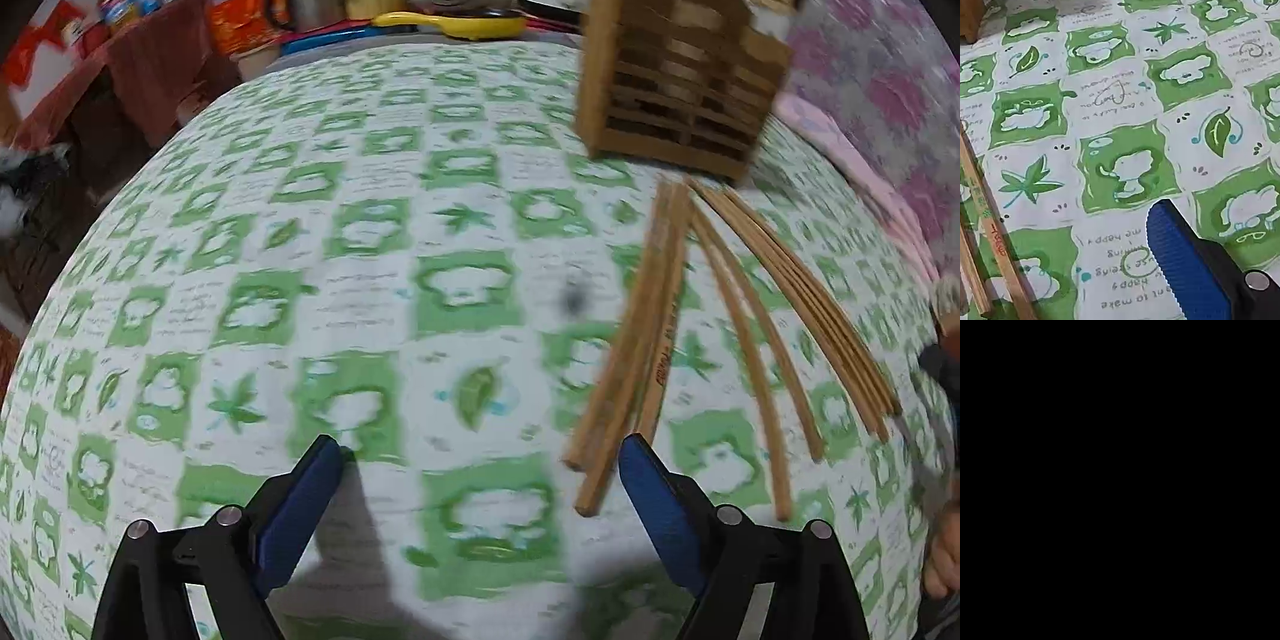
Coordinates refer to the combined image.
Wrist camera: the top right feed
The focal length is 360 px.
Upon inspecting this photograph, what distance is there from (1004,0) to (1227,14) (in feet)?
0.638

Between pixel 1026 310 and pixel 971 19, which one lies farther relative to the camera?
pixel 971 19

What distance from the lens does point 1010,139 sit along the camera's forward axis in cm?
18.6

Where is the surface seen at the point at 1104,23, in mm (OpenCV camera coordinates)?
(-8, -95, 241)

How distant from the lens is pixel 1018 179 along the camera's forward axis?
17.0 cm

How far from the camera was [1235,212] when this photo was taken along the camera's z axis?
0.488 feet

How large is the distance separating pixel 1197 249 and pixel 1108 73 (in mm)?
139

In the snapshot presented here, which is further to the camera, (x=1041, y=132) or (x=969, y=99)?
(x=969, y=99)

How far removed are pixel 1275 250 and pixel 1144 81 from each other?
0.117 metres

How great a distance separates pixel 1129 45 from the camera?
0.726 ft

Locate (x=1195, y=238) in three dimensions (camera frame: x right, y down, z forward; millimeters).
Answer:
(23, 23, 100)

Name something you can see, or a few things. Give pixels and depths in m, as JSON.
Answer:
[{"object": "green-and-white patterned tablecloth", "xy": [1182, 112], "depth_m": 0.184}]

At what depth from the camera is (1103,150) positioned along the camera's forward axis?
0.176 m

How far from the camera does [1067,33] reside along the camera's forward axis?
0.238 m

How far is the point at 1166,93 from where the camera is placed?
0.194 m

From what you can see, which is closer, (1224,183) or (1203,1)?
(1224,183)

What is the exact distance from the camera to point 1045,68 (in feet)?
0.714

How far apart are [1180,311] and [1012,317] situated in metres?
0.065
